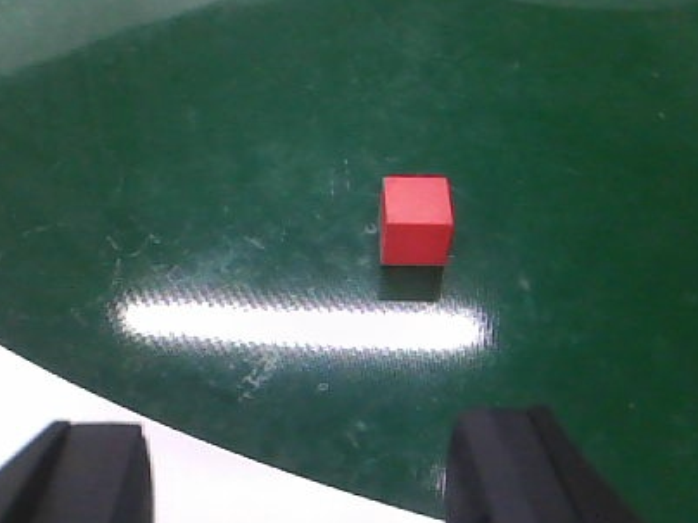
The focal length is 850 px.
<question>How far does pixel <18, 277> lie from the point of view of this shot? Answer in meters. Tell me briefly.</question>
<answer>About 0.443 meters from the camera.</answer>
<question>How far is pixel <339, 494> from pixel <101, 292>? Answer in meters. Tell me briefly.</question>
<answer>Best guess: 0.179 meters.</answer>
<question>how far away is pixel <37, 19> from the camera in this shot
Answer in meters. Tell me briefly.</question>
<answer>Roughly 0.596 meters from the viewpoint.</answer>
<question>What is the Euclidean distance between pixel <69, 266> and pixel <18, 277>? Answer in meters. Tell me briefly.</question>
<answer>Somewhere around 0.027 meters.</answer>
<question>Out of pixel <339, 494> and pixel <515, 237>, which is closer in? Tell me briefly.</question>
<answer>Pixel <339, 494> is closest.</answer>
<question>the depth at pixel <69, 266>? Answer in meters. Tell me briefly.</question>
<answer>0.450 meters or so.</answer>
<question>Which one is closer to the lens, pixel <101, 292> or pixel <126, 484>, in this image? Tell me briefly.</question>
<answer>Pixel <126, 484> is closer to the camera.</answer>
